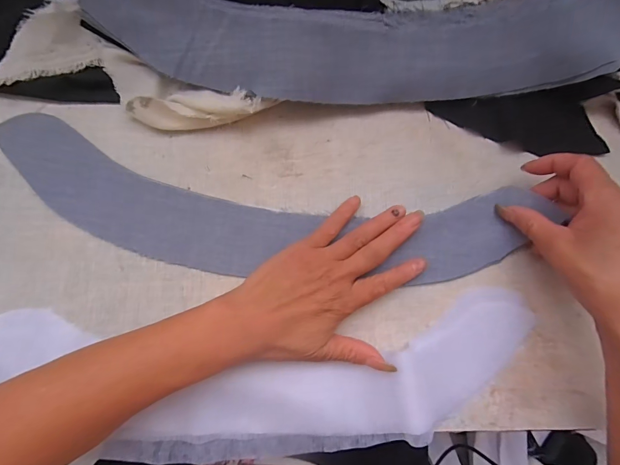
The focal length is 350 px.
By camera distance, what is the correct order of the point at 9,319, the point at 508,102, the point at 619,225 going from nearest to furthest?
the point at 619,225 → the point at 9,319 → the point at 508,102

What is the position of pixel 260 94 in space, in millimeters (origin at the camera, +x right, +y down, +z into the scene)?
(-40, -112, 278)

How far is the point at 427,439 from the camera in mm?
272

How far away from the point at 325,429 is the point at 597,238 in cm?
24.3

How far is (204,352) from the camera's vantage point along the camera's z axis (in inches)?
9.20

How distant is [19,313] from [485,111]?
42.9cm

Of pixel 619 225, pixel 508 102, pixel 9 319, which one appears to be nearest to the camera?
pixel 619 225

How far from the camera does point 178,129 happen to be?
0.288 metres

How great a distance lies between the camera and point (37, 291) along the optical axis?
10.93 inches

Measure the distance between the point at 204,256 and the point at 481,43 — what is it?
0.292 meters

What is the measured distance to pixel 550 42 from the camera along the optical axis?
0.288 metres

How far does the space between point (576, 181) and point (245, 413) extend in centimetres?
30.9

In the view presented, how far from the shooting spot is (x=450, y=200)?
0.308 meters

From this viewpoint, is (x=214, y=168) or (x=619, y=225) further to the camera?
(x=214, y=168)

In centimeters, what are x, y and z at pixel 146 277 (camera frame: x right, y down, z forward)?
(-13.5, 3.6, 28.6)

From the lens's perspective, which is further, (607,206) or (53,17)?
(53,17)

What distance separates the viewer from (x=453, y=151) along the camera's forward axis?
1.028ft

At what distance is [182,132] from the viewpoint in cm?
29.6

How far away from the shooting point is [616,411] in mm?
250

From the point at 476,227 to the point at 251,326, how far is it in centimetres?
20.7

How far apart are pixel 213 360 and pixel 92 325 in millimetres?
119

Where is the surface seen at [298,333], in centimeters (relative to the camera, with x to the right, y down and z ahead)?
(-0.9, 7.4, 25.8)

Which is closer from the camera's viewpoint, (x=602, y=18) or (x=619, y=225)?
(x=619, y=225)
